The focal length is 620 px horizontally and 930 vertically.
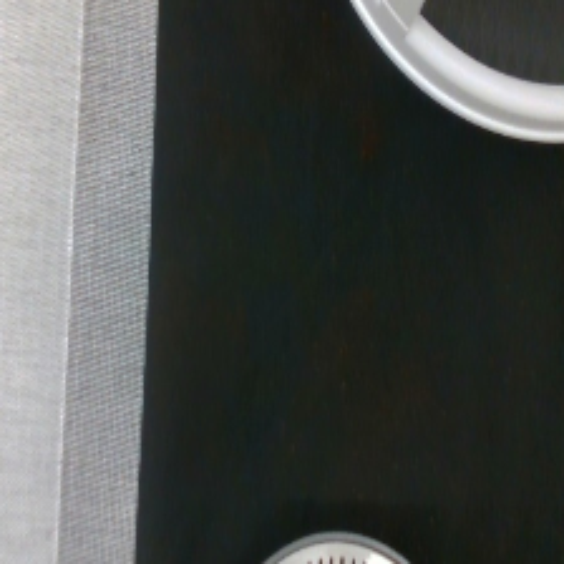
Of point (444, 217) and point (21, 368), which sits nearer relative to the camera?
point (21, 368)

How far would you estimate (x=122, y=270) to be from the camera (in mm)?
348

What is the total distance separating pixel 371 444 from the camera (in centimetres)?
35.3

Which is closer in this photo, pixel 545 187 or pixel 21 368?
pixel 21 368

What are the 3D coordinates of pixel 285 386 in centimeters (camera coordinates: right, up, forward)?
(-0.3, -3.9, 35.1)

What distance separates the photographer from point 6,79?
1.143ft

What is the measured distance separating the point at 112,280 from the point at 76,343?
0.030 meters

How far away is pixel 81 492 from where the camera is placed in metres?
0.341

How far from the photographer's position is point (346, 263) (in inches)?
14.09

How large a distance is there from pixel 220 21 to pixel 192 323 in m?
0.117

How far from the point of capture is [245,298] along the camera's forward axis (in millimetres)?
352

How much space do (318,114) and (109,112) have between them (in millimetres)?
119

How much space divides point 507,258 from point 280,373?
141 mm

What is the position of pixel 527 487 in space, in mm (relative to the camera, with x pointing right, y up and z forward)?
(136, -78, 359)

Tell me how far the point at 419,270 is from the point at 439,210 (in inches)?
1.05

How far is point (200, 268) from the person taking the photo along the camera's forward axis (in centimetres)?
35.1

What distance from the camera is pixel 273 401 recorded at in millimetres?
350

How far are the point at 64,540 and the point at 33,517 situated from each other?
1.8 centimetres

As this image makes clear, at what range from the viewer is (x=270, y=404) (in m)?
0.350

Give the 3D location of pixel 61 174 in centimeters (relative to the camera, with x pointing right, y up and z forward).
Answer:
(-12.8, 4.0, 34.8)
